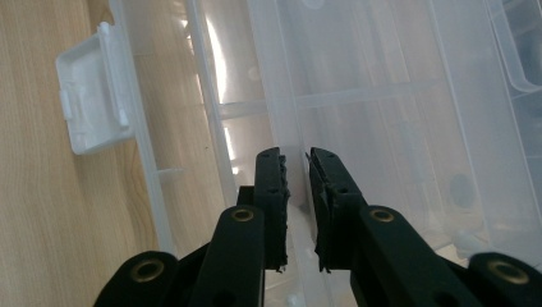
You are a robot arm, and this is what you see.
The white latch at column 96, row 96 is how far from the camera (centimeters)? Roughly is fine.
18
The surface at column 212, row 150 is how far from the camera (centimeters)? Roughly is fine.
27
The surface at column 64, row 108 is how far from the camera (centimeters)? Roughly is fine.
18
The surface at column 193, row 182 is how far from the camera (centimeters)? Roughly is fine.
25
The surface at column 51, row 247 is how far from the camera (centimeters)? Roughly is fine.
21
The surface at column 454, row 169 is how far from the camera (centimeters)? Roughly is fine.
22
